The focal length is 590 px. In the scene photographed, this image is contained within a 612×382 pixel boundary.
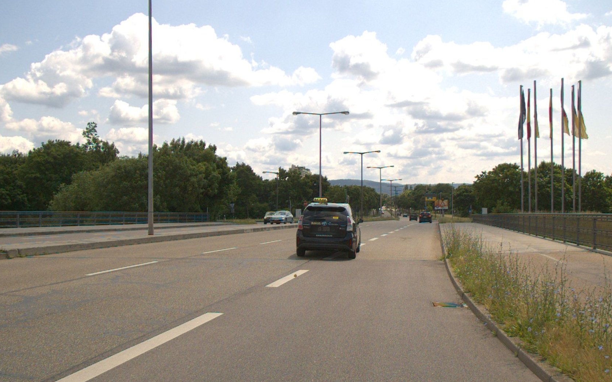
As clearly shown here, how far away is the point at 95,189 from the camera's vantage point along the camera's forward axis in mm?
72648

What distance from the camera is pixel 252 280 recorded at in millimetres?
11981

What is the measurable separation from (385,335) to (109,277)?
21.9 feet

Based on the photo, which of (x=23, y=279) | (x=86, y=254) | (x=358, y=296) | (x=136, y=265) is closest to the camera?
(x=358, y=296)

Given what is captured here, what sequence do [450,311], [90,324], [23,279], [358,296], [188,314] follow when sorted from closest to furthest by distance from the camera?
[90,324] < [188,314] < [450,311] < [358,296] < [23,279]

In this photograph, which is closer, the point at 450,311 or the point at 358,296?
the point at 450,311

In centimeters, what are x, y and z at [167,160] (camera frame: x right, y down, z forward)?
(-1488, -311, 6368)

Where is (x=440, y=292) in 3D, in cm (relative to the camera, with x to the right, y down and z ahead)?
(244, 177, 1072)

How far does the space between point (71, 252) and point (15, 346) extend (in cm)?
1131

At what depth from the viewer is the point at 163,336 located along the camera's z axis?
6.77 metres

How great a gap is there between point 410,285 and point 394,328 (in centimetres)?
414

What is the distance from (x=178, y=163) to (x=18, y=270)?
5203 cm

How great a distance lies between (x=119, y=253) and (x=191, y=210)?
52.3 m

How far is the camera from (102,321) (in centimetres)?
745

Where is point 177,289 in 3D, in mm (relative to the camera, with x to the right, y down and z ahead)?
(-2274, 1656, 10414)

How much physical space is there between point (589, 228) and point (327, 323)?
1437cm

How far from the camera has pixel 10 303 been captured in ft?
27.8

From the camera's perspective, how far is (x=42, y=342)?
249 inches

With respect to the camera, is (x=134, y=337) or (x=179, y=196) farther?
(x=179, y=196)

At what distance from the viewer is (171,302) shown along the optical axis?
361 inches

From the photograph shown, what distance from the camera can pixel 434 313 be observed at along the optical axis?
8.65 meters

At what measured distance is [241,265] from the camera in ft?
47.7

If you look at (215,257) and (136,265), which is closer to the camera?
(136,265)
